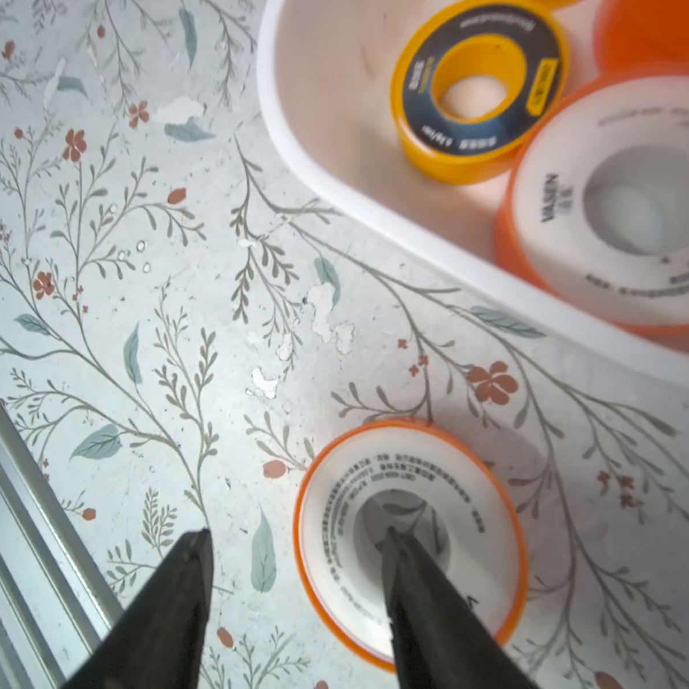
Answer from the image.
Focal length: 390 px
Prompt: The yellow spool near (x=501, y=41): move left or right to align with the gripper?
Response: left

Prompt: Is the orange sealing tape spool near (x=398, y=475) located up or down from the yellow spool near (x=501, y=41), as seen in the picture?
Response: down

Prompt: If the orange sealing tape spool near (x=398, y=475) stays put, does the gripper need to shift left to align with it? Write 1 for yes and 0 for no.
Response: 0

